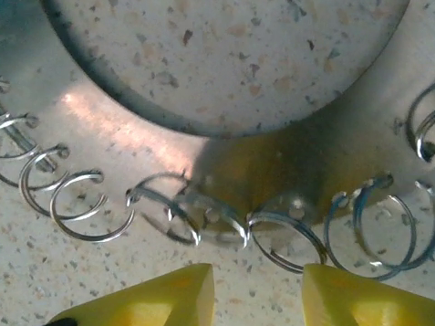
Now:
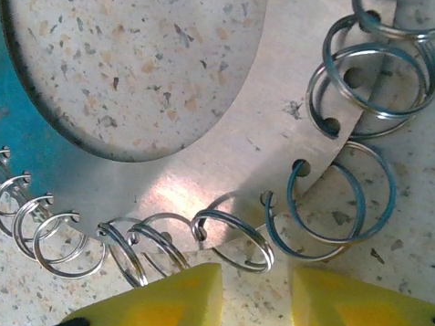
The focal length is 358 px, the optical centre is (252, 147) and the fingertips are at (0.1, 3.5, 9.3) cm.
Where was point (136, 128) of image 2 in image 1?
[203, 94]
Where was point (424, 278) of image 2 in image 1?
out of view
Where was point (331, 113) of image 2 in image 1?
[432, 138]
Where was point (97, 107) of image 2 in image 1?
[153, 59]
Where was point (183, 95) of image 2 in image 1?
[275, 72]
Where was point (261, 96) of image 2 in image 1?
[367, 102]
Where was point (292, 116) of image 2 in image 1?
[392, 131]
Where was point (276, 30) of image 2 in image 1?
[407, 42]
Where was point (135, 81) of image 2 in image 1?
[215, 42]
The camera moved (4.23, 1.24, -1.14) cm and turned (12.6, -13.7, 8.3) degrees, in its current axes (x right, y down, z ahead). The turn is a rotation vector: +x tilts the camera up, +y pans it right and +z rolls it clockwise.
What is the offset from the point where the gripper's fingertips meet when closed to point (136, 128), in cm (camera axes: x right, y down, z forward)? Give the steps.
In image 1: (203, 94)
Lens distortion: small
Without the rotation = (203, 94) rotated by (-12.6, 13.7, -8.3) degrees = (288, 175)
Parallax in x = 288 − 136 = 152 px
Pixels from centre = 288 − 252 = 36 px
Depth = (focal length × move right − pixels from centre × move ahead) / parallax = (358 × 4.23 − 36 × (-1.14)) / 152 = (1514.34 − (-41.04)) / 152 = 1555.38 / 152 = 10.2 cm
Right of the camera = (x − centre x) × depth / focal length = (136 − 252) × 10.2 / 358 = -3.3 cm
Down from the camera = (y − centre y) × depth / focal length = (128 − 147) × 10.2 / 358 = -0.5 cm
From the fingertips = (right, down, depth) − fingertips = (-3.3, -0.5, 10.2) − (0.1, 3.5, 9.3) = (-3.4, -4.0, 0.9) cm
Between the fingers? no
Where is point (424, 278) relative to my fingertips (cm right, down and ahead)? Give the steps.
In image 1: out of view, so can't triangulate
Depth ≈ 8.0 cm
Right of the camera = (x − centre x) × depth / focal length = (424 − 252) × 8.0 / 358 = 3.8 cm
Down from the camera = (y − centre y) × depth / focal length = (278 − 147) × 8.0 / 358 = 2.9 cm
From the fingertips = (right, down, depth) − fingertips = (3.8, 2.9, 8.0) − (0.1, 3.5, 9.3) = (3.7, -0.6, -1.3) cm
Between the fingers? maybe
